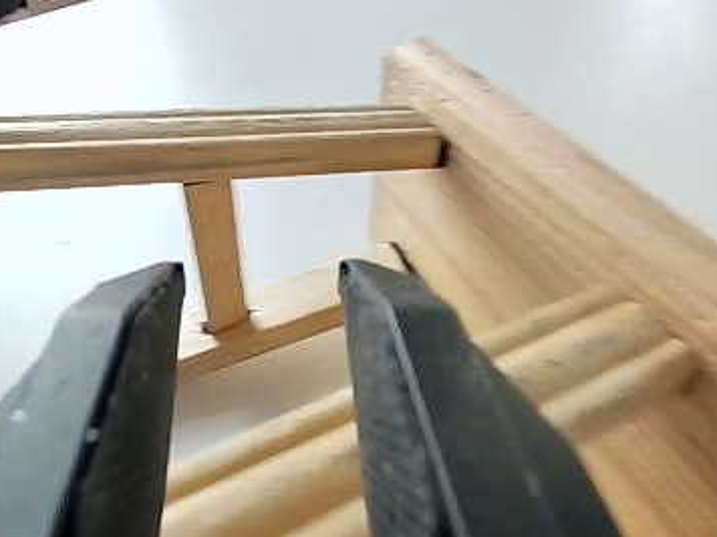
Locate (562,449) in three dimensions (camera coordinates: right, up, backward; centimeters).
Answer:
(2.0, -1.8, -6.6)

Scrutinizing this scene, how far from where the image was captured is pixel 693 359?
6.02 inches

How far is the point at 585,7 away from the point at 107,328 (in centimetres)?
61.9

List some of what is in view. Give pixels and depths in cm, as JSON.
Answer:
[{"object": "seat board", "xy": [601, 268], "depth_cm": 17.4}]

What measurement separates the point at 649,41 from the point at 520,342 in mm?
474

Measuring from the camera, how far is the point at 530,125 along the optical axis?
20.7 centimetres

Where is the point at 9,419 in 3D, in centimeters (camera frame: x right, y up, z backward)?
(-3.6, -1.6, -6.1)

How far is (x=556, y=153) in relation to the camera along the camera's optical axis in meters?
0.197

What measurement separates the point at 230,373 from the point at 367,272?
0.230 m

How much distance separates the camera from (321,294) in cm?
28.9

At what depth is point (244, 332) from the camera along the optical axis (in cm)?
27.2

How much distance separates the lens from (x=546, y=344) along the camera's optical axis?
0.151m

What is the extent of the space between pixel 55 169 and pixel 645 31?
525 millimetres

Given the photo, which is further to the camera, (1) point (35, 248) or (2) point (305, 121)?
(1) point (35, 248)

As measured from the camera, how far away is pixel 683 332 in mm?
154

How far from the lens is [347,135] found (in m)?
0.210

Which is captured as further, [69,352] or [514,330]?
[514,330]

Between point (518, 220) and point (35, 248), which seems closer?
point (518, 220)
